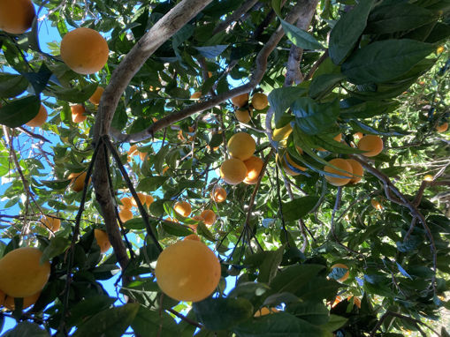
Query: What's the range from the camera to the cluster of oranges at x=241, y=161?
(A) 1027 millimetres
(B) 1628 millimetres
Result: (A)
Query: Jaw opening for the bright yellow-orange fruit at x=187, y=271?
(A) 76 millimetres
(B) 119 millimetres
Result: (A)
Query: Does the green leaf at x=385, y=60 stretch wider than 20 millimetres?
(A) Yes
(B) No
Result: (A)
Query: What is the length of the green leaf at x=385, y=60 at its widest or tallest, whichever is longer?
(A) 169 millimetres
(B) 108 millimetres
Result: (B)
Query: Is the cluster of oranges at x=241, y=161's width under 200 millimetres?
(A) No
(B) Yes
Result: (B)
